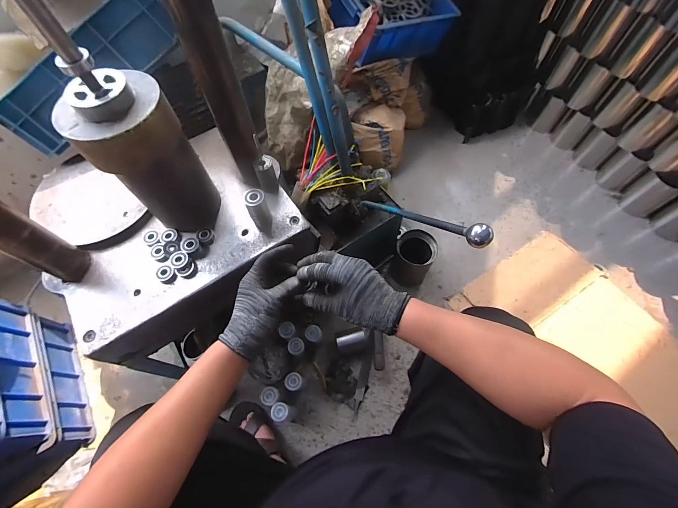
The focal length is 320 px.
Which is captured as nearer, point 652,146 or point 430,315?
point 430,315

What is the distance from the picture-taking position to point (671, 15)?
2.854 ft

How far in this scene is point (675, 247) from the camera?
111.1cm

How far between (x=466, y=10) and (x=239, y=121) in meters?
1.039

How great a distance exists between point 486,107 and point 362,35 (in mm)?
748

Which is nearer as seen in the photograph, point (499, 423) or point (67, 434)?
point (499, 423)

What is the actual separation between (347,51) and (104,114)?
517 mm

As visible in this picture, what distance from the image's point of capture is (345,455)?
44.2 cm

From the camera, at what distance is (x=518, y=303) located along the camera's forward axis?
35.72 inches

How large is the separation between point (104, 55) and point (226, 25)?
25.7 centimetres

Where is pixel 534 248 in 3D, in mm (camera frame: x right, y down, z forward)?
(597, -17, 962)

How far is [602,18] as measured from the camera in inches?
39.91

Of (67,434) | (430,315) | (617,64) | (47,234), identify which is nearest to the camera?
(430,315)

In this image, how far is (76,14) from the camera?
2.029 feet

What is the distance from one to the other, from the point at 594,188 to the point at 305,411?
4.460 ft

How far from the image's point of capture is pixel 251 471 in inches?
20.19

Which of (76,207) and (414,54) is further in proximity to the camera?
(414,54)

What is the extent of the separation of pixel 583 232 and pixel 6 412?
1.771 m

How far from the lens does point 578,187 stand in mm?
1286

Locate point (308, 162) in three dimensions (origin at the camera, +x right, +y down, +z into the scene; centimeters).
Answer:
(-7.5, -22.5, 77.8)

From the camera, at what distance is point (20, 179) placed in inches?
37.07

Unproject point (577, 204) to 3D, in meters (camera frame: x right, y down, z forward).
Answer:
(0.977, -0.201, 1.294)

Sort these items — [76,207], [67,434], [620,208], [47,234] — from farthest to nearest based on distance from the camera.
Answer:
[620,208] → [67,434] → [76,207] → [47,234]
